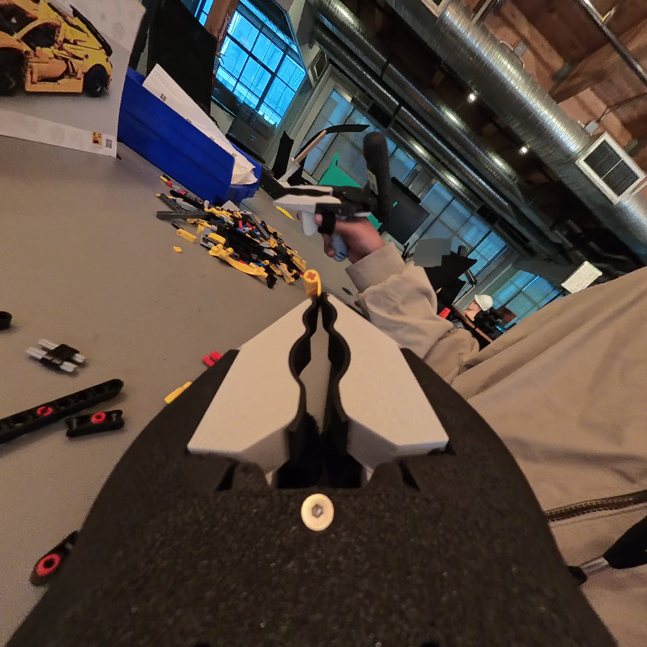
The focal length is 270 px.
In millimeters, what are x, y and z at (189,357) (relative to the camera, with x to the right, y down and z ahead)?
(-108, 28, 218)

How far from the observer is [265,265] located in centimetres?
43.9

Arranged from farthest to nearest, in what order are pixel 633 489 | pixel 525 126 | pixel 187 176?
pixel 525 126 > pixel 187 176 > pixel 633 489

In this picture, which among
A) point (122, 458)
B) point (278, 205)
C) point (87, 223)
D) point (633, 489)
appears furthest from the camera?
point (278, 205)

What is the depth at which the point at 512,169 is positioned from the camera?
172.09 inches

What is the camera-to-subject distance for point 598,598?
0.533 feet

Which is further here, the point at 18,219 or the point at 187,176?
the point at 187,176

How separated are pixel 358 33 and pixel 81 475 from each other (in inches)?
226.61

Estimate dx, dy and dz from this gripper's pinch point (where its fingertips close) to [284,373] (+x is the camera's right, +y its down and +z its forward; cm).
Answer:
(-1.2, 3.0, -6.7)

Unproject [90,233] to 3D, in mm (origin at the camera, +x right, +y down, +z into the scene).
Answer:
(-220, -85, 256)

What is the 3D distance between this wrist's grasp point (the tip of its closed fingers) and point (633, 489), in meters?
0.259

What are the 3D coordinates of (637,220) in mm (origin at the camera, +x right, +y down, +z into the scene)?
(3571, -1172, 3092)

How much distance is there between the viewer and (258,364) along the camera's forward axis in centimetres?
8.9

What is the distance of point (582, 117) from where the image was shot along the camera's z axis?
3.185 m

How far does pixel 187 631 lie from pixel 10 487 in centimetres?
13.3

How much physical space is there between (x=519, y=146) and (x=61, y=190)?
545.0 centimetres

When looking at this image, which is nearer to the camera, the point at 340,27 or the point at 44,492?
the point at 44,492

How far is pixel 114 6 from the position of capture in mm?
321

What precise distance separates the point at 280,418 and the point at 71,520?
0.391ft

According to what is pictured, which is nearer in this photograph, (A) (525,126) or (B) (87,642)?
(B) (87,642)

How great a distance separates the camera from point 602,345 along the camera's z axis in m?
0.263

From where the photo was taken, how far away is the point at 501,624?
3.8 centimetres

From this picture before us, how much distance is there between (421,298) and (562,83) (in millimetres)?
4392

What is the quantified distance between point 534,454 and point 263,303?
0.325m

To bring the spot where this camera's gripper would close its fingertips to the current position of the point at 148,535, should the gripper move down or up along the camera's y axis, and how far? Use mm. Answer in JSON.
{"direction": "down", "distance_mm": 51}

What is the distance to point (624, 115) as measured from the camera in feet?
9.831

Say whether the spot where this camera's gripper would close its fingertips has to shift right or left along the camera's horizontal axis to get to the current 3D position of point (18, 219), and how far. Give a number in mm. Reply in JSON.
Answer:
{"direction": "left", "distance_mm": 243}
